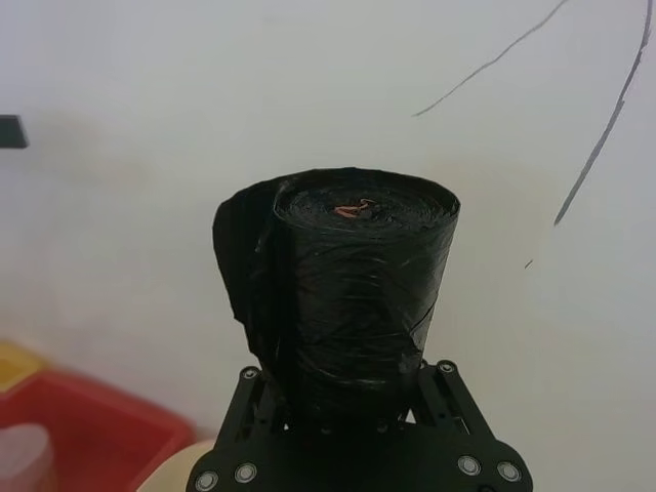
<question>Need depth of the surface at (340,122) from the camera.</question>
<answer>approximately 21.0 cm</answer>
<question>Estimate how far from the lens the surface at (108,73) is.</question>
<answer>approximately 26.0 cm</answer>
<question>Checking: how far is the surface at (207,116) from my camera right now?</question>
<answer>approximately 24.0 cm</answer>
